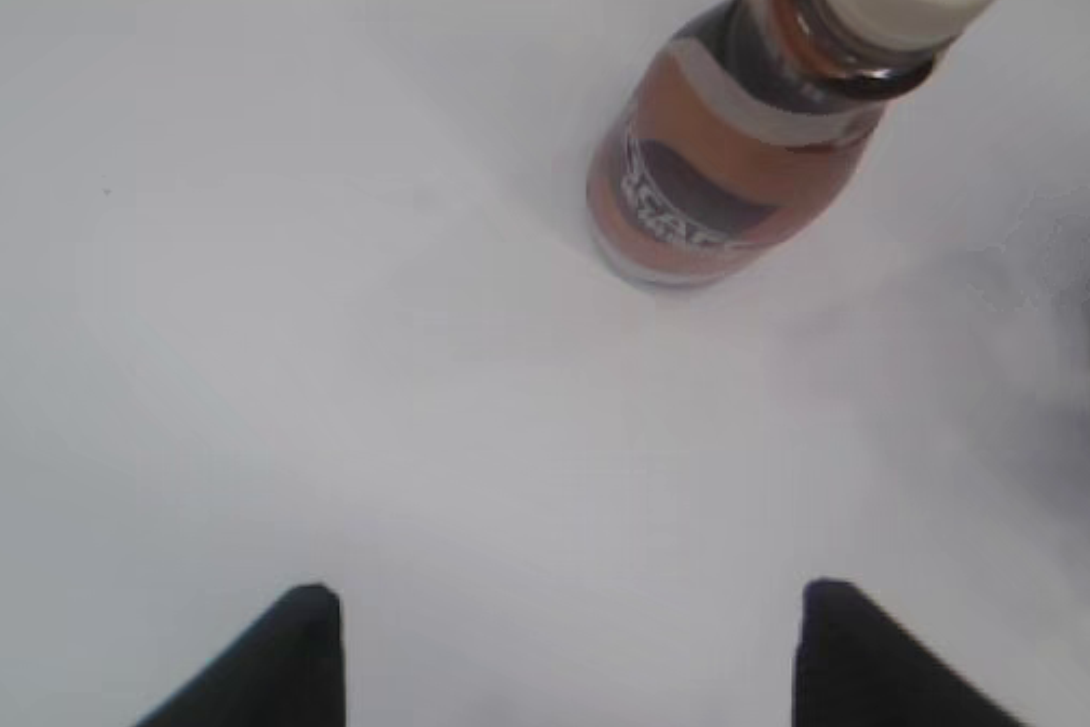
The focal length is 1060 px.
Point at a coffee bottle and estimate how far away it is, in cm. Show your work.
Pixel: (781, 104)
Opposite edges: (722, 2), (875, 128)
Span in pixels = √((875 - 722)² + (128 - 2)²) = 198 px
True span ≈ 4.2 cm
Distance = focal length · true span / span in pixels = 1060 · 4.2 / 198 = 22.5 cm
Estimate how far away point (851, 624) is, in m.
0.106
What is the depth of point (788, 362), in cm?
33.0
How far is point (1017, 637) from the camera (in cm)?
33.2
